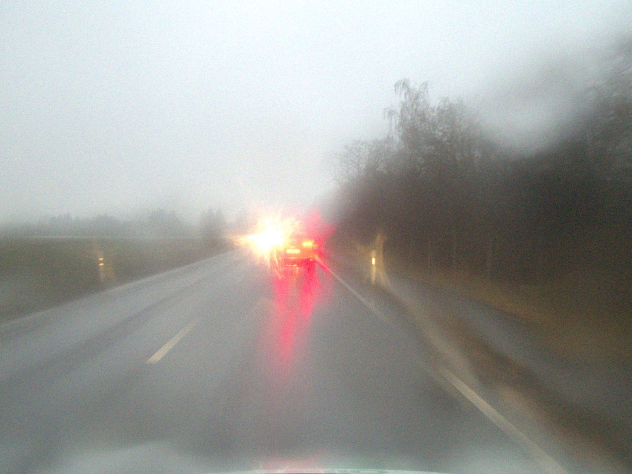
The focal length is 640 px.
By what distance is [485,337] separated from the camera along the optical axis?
1085 centimetres

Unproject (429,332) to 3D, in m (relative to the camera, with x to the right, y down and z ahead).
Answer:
(1.86, 1.49, 10.48)

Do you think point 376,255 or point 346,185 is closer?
point 376,255

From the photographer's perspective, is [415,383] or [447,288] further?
[447,288]

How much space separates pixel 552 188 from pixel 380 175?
3430 centimetres

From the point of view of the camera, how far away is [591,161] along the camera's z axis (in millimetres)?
15053

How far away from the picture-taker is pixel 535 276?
21957mm

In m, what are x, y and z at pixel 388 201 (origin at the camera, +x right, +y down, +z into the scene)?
(5.90, -2.77, 52.26)

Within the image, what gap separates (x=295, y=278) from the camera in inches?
946

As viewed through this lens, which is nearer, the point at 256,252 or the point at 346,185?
the point at 256,252

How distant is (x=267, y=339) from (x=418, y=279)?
57.5 ft

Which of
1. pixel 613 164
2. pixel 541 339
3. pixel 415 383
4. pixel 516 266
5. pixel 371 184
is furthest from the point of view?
pixel 371 184

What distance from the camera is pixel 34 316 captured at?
1260cm

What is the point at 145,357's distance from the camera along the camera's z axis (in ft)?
25.9

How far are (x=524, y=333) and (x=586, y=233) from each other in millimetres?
8087

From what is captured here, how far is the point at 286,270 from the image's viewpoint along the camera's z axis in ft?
77.9

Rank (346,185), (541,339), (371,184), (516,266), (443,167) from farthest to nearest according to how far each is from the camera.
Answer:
1. (346,185)
2. (371,184)
3. (443,167)
4. (516,266)
5. (541,339)

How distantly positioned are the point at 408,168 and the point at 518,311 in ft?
56.1

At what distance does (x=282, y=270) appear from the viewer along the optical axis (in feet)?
77.9

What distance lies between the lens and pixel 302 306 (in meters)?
23.8

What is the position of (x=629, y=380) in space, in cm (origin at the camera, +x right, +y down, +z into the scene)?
(391, 170, 803)

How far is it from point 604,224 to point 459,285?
6.74 m

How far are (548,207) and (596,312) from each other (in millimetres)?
4195
